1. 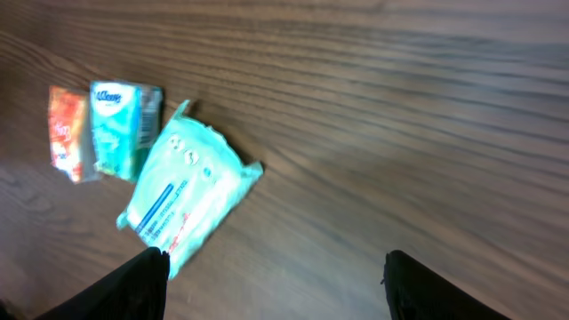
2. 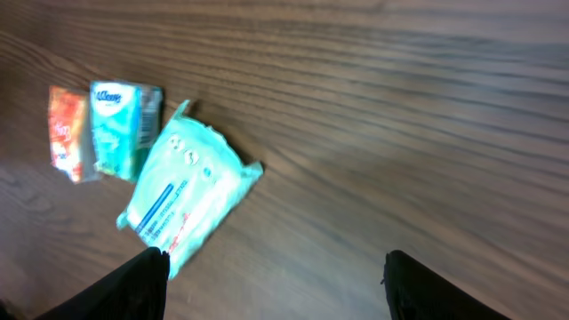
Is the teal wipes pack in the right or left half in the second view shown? left
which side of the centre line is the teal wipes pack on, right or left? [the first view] left
